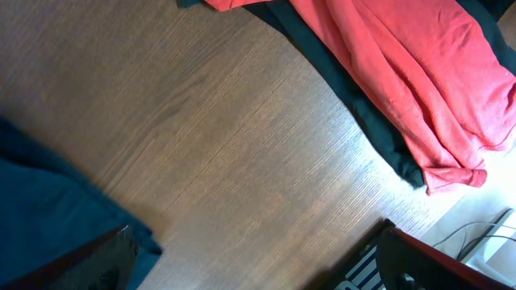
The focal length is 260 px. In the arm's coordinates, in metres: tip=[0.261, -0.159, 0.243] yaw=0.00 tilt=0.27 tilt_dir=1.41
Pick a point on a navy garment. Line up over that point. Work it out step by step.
Navy garment: pixel (58, 213)
Where the gripper would land: (247, 139)
Offset right in the picture ~ -0.253 m
Offset up in the picture ~ -0.100 m
Picture right, in the arm's axes = (cos(yaw), sin(yaw)) = (cos(0.00), sin(0.00)) = (1.000, 0.000)
Picture up, in the arm's axes = (-sin(yaw), cos(yaw)) = (0.000, 1.000)
Move = offset right * picture right + offset up * picture up = -0.253 * (1.000, 0.000) + (-0.100) * (0.000, 1.000) = (-0.253, -0.100) m
Target = tip + move = (0.261, -0.159) + (-0.253, -0.100) = (0.008, -0.259) m
Distance to move = sqrt((-0.253)**2 + (-0.100)**2) = 0.272 m
Lined up before moving (within 0.02 m)? 0.272 >= 0.02, so no
